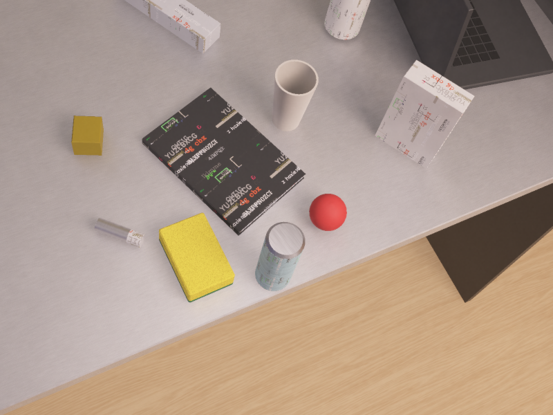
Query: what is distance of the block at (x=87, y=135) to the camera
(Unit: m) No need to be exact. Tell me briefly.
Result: 1.09 meters or so.
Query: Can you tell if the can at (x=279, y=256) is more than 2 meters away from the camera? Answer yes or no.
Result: no
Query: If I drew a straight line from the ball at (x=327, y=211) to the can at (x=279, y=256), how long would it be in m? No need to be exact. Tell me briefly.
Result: Close to 0.16 meters.
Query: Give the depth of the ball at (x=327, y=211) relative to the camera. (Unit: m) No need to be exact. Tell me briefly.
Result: Approximately 1.07 meters.
